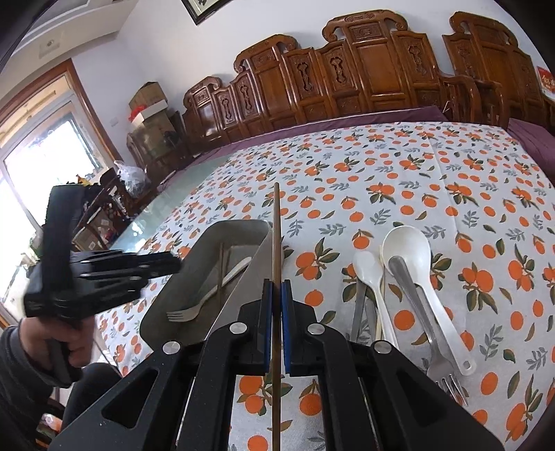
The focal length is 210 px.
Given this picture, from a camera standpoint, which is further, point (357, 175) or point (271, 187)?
point (271, 187)

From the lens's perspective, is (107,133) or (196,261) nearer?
(196,261)

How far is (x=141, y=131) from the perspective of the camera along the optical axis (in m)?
1.601

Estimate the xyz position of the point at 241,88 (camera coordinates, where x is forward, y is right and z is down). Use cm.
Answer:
(132.1, -26.1, -109.1)

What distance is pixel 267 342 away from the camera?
76 millimetres

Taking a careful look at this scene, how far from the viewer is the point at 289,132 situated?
1.186 meters

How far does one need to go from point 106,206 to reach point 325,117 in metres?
1.483

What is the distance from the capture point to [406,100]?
845 millimetres

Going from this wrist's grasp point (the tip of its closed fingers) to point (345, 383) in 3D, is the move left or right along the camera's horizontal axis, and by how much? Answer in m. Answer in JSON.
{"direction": "right", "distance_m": 0.020}

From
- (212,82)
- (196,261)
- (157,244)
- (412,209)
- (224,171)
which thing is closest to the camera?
(412,209)

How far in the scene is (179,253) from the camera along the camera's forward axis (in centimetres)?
41.7

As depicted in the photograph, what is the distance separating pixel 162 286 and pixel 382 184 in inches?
17.32

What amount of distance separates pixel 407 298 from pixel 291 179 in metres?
0.346

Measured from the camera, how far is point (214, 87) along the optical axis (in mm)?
1416

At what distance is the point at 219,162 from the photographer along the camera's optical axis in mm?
830

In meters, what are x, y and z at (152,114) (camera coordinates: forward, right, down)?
(1.557, -1.192, -1.148)

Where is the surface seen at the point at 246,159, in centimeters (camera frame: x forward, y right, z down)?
(71.2, -10.6, -26.2)

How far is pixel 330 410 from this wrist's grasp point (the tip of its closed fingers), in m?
0.088

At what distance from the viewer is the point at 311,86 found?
1087 mm

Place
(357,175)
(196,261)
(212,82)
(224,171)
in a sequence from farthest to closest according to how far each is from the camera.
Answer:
1. (212,82)
2. (224,171)
3. (357,175)
4. (196,261)

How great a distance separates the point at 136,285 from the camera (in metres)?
0.142

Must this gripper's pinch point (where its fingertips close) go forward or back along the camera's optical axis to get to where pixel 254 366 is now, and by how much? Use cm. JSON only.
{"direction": "back", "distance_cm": 6.3}

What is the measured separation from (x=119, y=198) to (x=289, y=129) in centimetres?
135.3

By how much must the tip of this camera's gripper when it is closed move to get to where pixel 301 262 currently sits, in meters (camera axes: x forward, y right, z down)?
(0.145, 0.032, 0.000)

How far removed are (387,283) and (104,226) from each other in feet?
5.792

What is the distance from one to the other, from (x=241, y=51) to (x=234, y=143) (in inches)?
29.94

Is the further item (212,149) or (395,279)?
(212,149)
